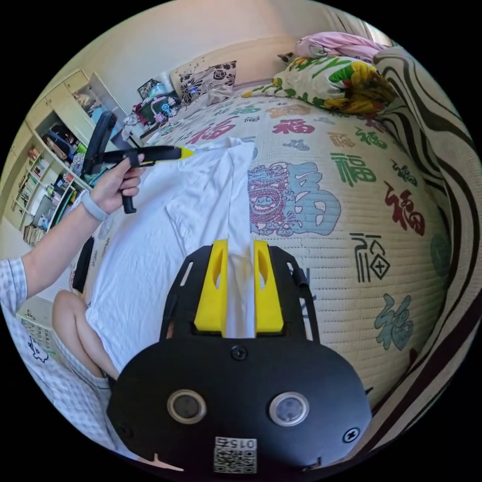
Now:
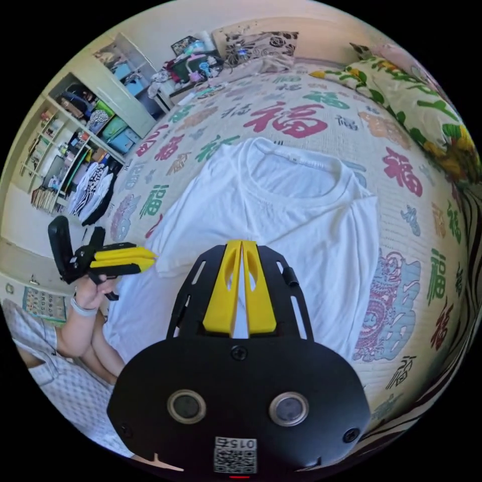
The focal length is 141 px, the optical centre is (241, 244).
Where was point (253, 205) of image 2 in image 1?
[183, 177]
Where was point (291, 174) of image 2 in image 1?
[205, 156]
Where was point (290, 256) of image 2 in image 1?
[199, 189]
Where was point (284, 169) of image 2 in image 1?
[201, 156]
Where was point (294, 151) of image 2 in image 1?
[206, 145]
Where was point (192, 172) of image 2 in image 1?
[153, 177]
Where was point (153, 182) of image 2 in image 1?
hidden
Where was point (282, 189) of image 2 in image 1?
[199, 164]
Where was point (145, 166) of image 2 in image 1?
hidden
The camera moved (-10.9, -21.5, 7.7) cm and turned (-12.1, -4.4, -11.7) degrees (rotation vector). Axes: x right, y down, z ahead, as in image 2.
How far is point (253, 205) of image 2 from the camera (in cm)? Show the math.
Same point in image 1: (183, 177)
Lens distortion: too large to triangulate
Depth by eye ≈ 23.0 cm
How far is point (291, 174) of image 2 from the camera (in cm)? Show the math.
Same point in image 1: (205, 156)
Lens distortion: too large to triangulate
Depth by eye ≈ 22.4 cm
